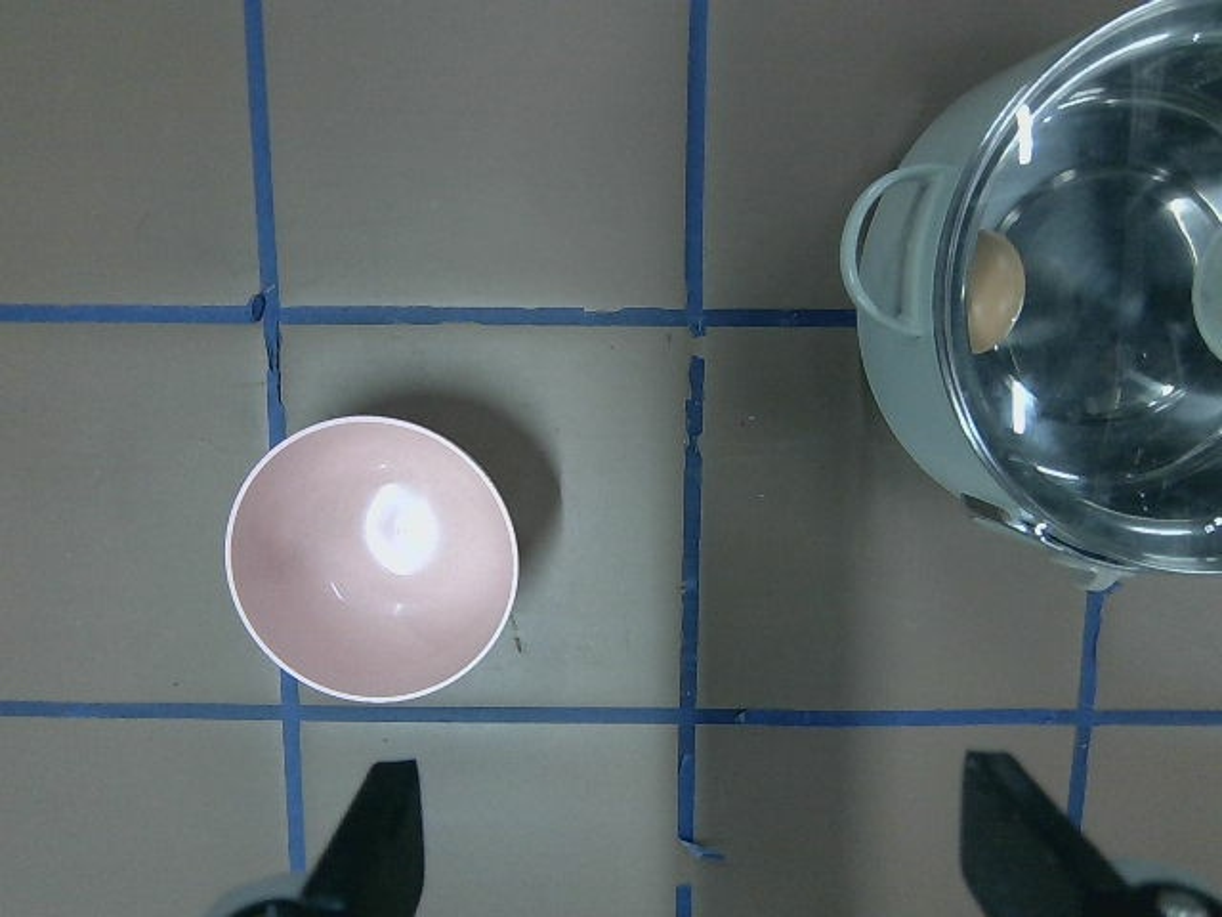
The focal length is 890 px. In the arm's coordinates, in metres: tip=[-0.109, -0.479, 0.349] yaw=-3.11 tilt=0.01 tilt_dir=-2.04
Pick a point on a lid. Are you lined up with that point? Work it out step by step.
Lid: at (1079, 348)
Going straight down, the gripper lands at: (640, 495)
Error right in the picture ≈ 0.233 m
Error up in the picture ≈ 0.078 m
Picture right, in the arm's axes = (cos(yaw), sin(yaw)) = (cos(-3.11), sin(-3.11)) = (-1.000, -0.032)
Picture up, in the arm's axes = (-sin(yaw), cos(yaw)) = (0.032, -1.000)
Move = error right × picture right + error up × picture up = 0.233 × (-1.000, -0.032) + 0.078 × (0.032, -1.000) = (-0.231, -0.085) m
Target = tip + move = (-0.109, -0.479) + (-0.231, -0.085) = (-0.340, -0.564) m
Distance to move = √((-0.231)² + (-0.085)²) = 0.246 m
Lined up (within 0.02 m)? 0.246 ≥ 0.02, so no
